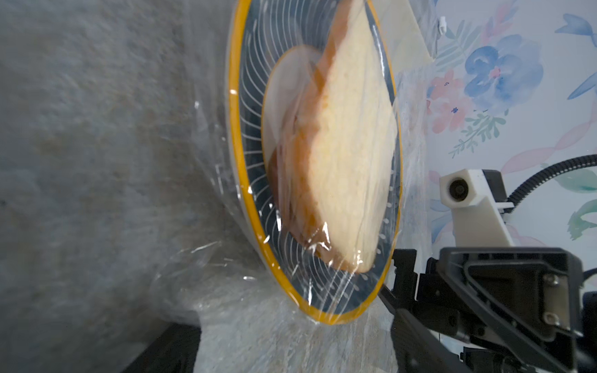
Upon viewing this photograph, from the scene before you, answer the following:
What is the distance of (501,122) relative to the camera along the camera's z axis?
535 mm

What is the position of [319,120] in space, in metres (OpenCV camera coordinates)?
(0.010, -0.029, 0.107)

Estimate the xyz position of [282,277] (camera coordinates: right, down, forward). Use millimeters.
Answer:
(-6, 34, 91)

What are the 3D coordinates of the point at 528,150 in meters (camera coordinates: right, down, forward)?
(0.511, -0.075, 0.513)

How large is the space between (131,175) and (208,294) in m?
0.06

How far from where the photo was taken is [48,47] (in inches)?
2.58

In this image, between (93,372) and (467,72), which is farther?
(467,72)

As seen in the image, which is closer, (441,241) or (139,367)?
(139,367)

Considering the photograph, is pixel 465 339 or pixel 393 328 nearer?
pixel 393 328

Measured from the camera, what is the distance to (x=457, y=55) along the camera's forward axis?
57.0 centimetres

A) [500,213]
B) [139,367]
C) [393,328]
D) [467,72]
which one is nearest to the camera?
[139,367]

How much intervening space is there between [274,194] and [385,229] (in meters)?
0.14

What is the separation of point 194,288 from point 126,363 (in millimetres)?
29

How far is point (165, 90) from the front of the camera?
90 mm

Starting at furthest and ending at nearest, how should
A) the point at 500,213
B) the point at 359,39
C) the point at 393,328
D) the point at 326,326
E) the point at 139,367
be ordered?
the point at 500,213 > the point at 326,326 > the point at 359,39 > the point at 393,328 > the point at 139,367

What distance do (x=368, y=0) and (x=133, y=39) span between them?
148 millimetres

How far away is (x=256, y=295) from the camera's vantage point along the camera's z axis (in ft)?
0.40

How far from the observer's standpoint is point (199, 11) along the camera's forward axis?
0.336ft

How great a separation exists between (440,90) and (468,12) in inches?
6.54

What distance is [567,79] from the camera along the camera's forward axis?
471mm

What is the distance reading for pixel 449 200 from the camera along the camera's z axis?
0.23 metres

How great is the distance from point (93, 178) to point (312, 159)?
7.7 centimetres

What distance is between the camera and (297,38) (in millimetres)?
127
